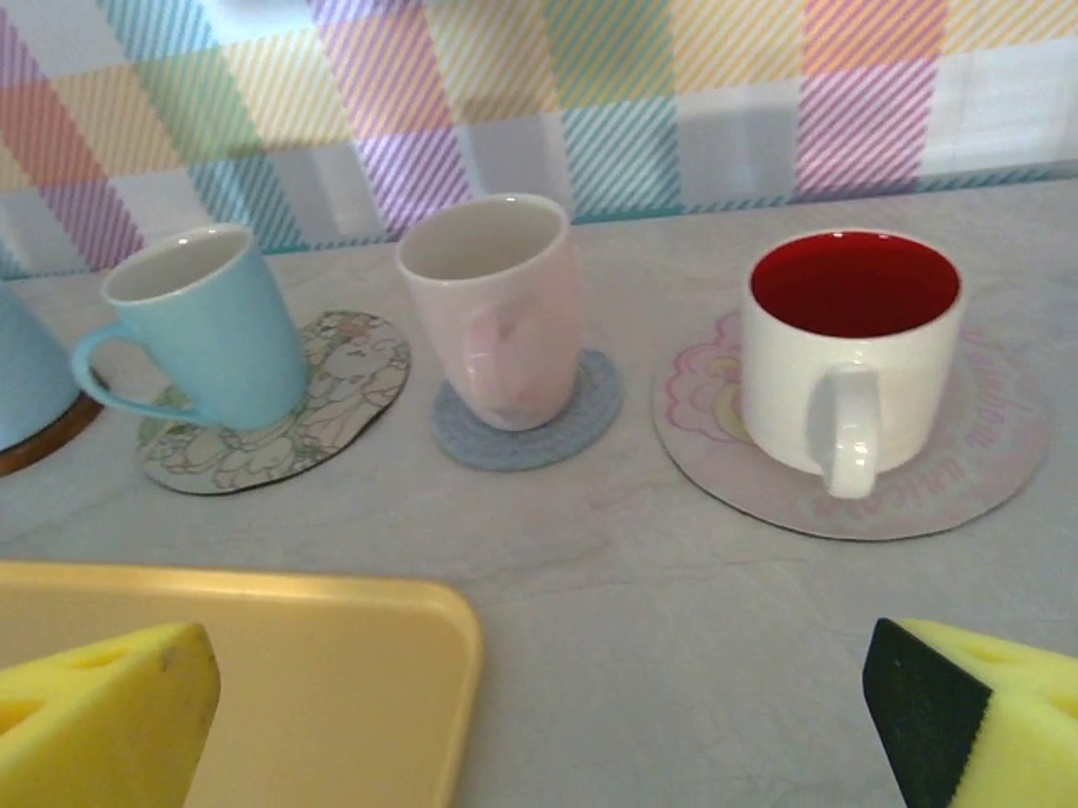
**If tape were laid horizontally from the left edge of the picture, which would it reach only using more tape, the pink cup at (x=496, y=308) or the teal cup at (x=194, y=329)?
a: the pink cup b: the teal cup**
a

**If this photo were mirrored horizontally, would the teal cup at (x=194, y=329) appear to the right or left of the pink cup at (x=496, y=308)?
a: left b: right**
b

